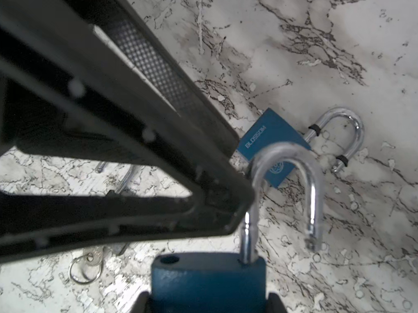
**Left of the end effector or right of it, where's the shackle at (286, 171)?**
right

